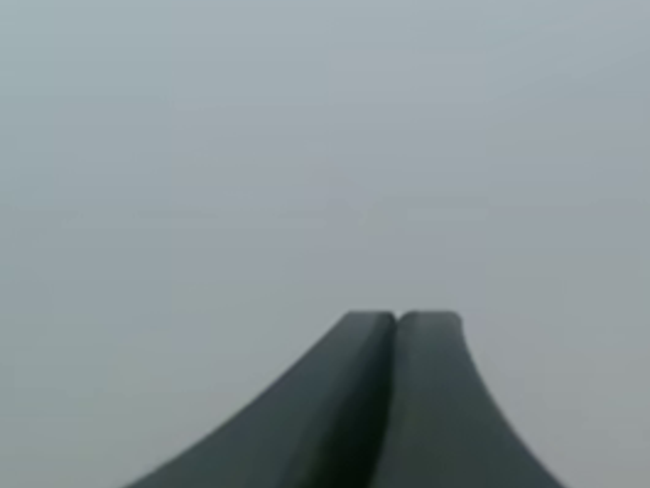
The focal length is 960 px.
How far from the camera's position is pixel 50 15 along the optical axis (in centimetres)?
49.1

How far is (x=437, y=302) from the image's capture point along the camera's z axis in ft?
1.527

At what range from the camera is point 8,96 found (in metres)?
0.503

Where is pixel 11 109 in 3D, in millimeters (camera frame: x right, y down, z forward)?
(-153, -69, 503)

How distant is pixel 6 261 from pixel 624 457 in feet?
1.047

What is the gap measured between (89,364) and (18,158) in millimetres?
108

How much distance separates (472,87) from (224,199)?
13.3 centimetres

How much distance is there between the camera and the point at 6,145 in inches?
19.94

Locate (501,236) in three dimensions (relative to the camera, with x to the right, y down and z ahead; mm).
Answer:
(84, -3, 454)

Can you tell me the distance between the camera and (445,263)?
46.2 centimetres

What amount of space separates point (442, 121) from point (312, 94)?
65 mm

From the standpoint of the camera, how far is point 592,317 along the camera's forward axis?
448mm

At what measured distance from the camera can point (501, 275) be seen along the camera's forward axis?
17.96 inches

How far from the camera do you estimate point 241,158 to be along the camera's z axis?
47.9 centimetres

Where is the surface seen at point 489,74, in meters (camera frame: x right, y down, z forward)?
(0.078, -0.080, 0.444)

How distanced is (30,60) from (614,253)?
30.2cm

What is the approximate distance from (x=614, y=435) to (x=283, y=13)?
25.8 centimetres

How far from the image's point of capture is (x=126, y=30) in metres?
0.484
